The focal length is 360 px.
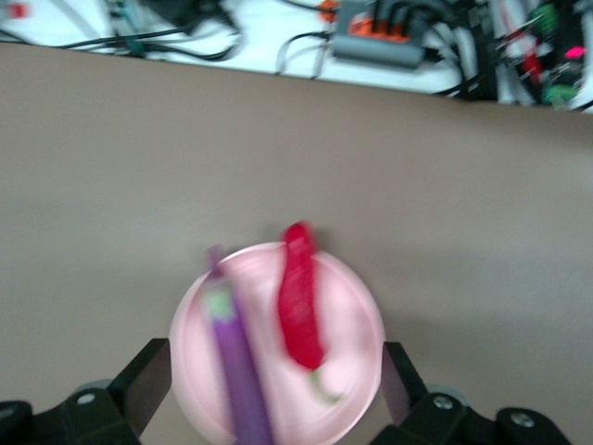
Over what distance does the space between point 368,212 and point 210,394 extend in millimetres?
242

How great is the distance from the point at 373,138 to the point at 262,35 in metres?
0.168

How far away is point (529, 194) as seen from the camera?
0.360m

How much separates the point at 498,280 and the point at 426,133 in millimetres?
165

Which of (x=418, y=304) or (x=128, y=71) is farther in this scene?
(x=128, y=71)

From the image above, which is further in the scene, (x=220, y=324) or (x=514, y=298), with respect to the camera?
(x=514, y=298)

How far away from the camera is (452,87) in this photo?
0.376 meters

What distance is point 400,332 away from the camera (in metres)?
0.359

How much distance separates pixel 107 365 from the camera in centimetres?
37.9

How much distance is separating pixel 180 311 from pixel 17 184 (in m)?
0.237

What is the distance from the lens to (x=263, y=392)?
0.320 m

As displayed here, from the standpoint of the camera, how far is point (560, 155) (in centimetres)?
36.1

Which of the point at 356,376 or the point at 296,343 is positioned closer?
the point at 296,343

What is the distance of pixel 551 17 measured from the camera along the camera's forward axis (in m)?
0.360

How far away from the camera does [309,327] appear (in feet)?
1.057

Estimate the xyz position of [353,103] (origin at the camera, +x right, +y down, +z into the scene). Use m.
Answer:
(0.057, -0.131, 0.380)

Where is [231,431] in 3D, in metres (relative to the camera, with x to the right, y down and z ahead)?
(-0.066, 0.198, 0.344)

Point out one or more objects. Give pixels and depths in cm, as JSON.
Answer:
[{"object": "plate", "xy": [357, 306], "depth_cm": 35.0}]
